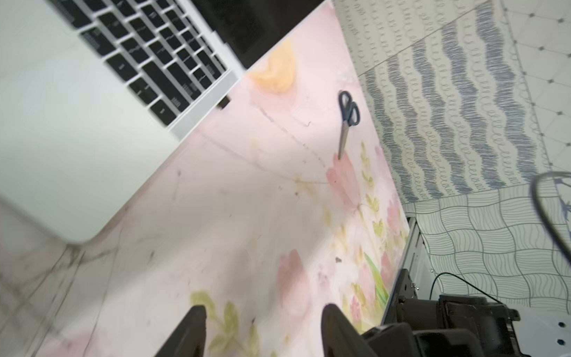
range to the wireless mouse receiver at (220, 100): 22.5cm
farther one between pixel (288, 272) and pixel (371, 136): Pixel (371, 136)
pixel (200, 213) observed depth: 19.0cm
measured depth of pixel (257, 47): 23.8cm
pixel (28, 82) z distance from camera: 12.4cm
